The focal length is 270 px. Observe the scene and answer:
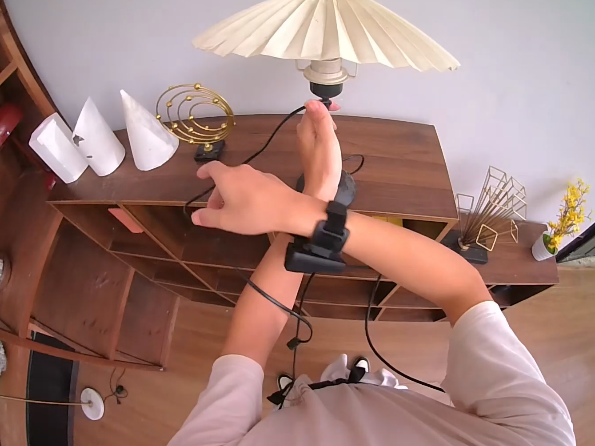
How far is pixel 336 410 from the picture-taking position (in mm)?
304

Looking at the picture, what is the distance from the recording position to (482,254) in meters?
0.84

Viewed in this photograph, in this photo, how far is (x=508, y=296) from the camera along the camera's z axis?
118.5 centimetres

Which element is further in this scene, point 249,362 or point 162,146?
point 162,146

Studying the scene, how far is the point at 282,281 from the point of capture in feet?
1.25

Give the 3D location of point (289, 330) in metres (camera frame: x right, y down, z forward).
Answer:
(-0.053, 0.695, 1.674)

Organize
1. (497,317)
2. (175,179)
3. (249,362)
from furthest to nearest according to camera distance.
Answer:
(175,179) > (249,362) > (497,317)

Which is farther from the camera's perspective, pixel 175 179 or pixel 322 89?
pixel 175 179

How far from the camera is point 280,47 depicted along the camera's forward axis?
0.580 feet

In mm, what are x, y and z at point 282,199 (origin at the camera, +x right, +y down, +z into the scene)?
(-16, -24, 284)

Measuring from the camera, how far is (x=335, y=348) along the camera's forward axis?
1666 millimetres

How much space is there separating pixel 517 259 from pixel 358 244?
98.9 cm

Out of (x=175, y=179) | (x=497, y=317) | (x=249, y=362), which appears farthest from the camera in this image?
(x=175, y=179)

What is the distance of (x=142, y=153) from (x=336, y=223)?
550mm

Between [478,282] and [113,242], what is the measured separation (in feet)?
4.57

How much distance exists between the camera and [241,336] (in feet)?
1.13

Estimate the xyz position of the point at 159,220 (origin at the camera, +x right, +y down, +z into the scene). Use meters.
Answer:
(-0.479, -0.012, 0.864)

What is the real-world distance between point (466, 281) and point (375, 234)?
0.428 feet

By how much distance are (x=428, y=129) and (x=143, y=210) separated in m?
0.88

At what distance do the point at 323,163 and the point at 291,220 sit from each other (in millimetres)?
112

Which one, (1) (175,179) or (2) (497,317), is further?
(1) (175,179)

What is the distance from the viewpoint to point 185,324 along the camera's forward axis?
63.32 inches

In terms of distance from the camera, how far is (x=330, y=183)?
36.3cm
